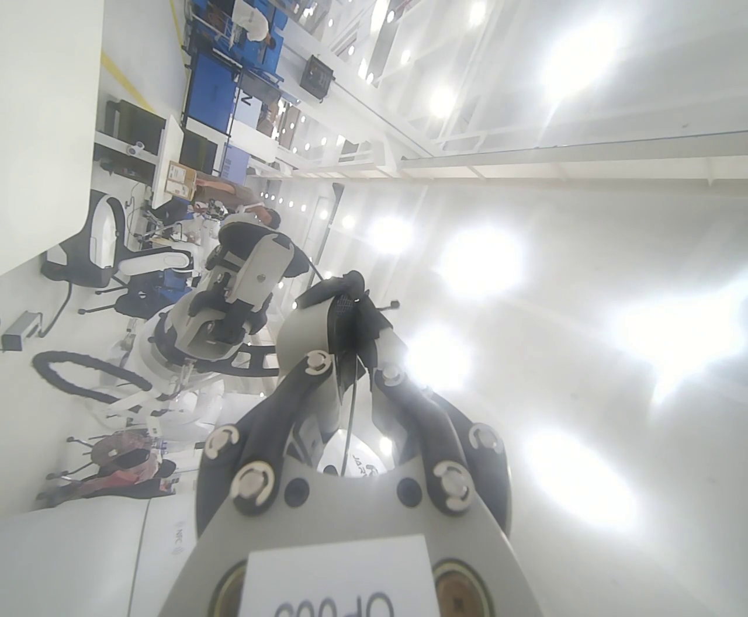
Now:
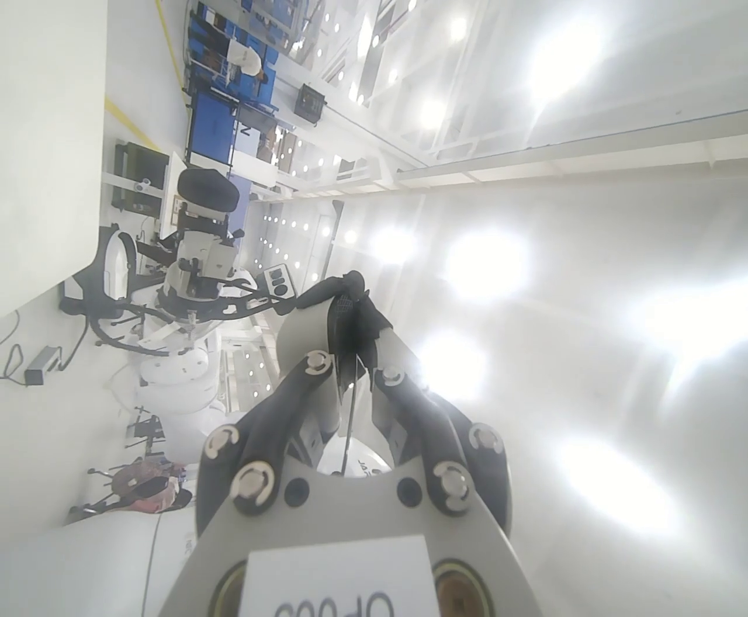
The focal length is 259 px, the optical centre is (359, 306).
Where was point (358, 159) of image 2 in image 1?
[362, 141]
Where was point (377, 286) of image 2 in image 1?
[371, 275]
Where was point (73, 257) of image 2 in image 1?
[61, 226]
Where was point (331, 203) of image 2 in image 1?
[331, 185]
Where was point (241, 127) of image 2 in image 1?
[242, 95]
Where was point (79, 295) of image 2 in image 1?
[63, 261]
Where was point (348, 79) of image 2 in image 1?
[359, 55]
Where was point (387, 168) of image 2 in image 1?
[391, 154]
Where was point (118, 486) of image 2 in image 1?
[98, 456]
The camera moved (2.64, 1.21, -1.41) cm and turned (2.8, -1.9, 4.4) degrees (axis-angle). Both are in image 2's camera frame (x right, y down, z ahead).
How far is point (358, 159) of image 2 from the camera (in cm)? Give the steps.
Match in image 1: (362, 141)
Lens distortion: small
Without the rotation = (362, 141) rotated by (-2.8, 1.9, -4.4) degrees = (359, 158)
Shift in x = 359 - 358 = 1 px, too small to triangulate
Estimated depth ≈ 589.9 cm
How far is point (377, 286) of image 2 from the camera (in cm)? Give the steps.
Match in image 1: (371, 275)
Lens distortion: small
Without the rotation = (371, 275) rotated by (-2.8, 1.9, -4.4) degrees = (378, 287)
Shift in x = 378 - 377 = 1 px, too small to triangulate
Estimated depth ≈ 552.8 cm
